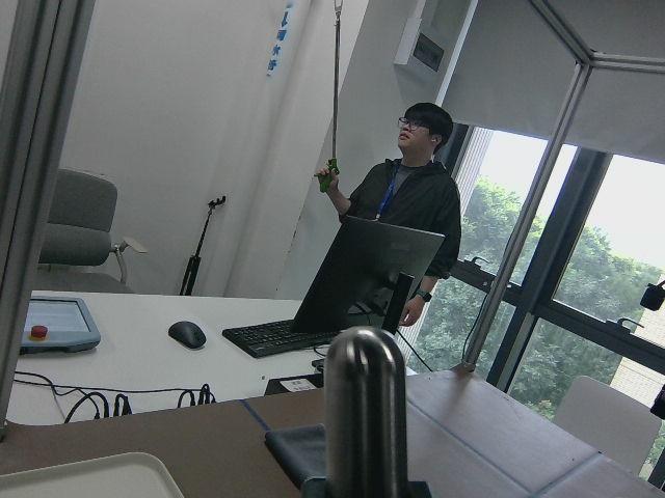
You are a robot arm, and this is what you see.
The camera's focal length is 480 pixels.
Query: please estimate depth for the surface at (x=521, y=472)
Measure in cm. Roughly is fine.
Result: 95 centimeters
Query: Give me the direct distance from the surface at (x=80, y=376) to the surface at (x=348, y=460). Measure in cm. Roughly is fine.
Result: 101 centimeters
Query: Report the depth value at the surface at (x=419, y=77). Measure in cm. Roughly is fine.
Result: 269 centimeters
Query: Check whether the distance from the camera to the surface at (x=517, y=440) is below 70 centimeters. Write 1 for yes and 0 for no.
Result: 0
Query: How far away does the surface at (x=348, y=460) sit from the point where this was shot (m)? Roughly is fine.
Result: 0.11 meters
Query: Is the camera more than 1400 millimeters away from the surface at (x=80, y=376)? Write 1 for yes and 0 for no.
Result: 0
